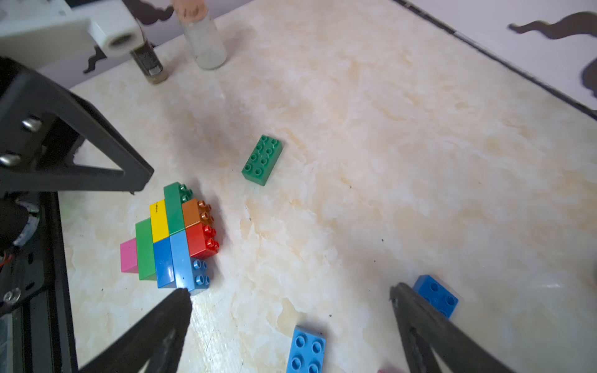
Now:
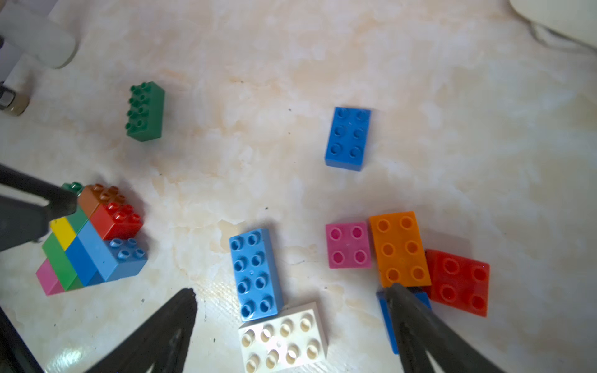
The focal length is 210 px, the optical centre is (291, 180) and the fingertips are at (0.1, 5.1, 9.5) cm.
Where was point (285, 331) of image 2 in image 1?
out of view
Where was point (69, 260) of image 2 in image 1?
[153, 254]
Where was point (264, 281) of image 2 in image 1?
out of view
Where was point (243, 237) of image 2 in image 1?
[308, 337]
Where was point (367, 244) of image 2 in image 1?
out of view
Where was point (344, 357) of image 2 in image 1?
out of view
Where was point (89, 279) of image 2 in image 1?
[164, 284]
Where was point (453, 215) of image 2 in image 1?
out of view
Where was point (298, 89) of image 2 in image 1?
[396, 227]
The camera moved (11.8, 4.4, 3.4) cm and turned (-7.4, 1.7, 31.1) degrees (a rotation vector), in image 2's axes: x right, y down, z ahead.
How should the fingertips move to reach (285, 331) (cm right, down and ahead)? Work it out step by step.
Same point in image 1: out of view, so can't triangulate
Depth by eye ≈ 16.3 cm
Right of the camera ≈ -0.5 cm
Down from the camera ≈ 10.9 cm
Offset = (right, down, depth) − fingertips = (-0.5, 10.9, 16.3) − (0.1, 5.1, 9.5) = (-0.6, 5.8, 6.8) cm
Is that point where the fingertips would close? no
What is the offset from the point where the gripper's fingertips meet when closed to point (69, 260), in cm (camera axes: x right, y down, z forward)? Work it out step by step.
Same point in image 1: (153, 254)
Lens distortion: small
With the camera's turn undone = (153, 254) rotated by (7.4, -1.7, -31.1) degrees = (201, 286)
Disparity in x = 201 − 69 = 132 px
Pixels from centre = 201 − 291 = -90 px
Depth = (focal length × move right − pixels from centre × move ahead) / disparity = (210 × 11.8 − (-90) × 3.4) / 132 = (2478 − (-306)) / 132 = 2784 / 132 = 21.1 cm
Right of the camera ≈ -22.4 cm
Down from the camera ≈ 7.6 cm
Offset = (right, down, depth) − fingertips = (-22.4, 7.6, 21.1) − (0.1, 5.1, 9.5) = (-22.5, 2.5, 11.6) cm
Is that point where the fingertips would close? no
